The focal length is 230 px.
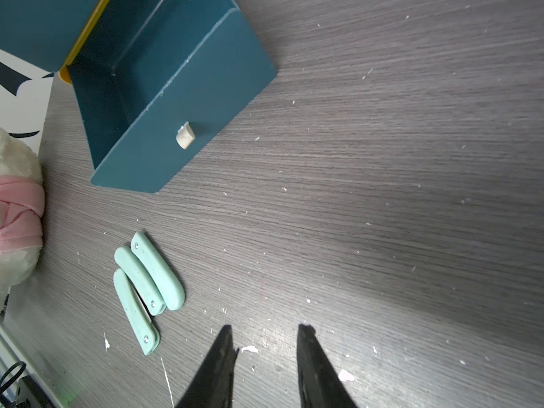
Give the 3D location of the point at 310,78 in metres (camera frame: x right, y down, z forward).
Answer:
(0.032, -0.098, 0.192)

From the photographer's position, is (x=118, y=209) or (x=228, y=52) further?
(x=118, y=209)

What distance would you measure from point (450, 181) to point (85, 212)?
0.44 meters

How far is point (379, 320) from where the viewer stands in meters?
0.15

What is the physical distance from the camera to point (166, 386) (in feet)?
0.75

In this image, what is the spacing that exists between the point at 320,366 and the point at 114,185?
0.23m

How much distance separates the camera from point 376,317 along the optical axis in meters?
0.15

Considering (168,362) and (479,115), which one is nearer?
(479,115)

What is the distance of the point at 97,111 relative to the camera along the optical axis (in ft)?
0.82

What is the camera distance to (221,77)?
0.18 meters

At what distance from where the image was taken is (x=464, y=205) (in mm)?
135

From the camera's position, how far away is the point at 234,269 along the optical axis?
206mm

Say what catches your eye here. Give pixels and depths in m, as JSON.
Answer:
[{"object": "tabletop", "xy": [415, 211], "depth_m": 0.147}]

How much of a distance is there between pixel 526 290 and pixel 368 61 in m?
0.16

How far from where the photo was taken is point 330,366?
0.07 metres

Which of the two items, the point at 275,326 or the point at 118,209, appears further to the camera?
the point at 118,209

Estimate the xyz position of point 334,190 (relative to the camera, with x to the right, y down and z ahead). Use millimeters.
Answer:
(47, -10, 172)

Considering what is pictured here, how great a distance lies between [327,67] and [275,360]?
0.728 ft
